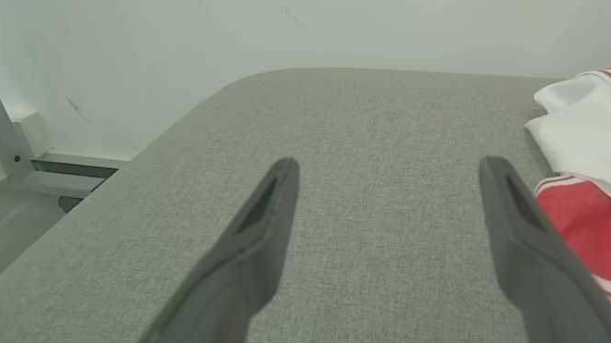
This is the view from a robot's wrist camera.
The camera is separated from the spot at (x=35, y=23) by 85.3 centimeters.
The scene depth at the spot at (x=112, y=170) is 95.3 centimeters.
In this image, the depth of the spot at (x=320, y=192) is roughly 32.0 centimeters.
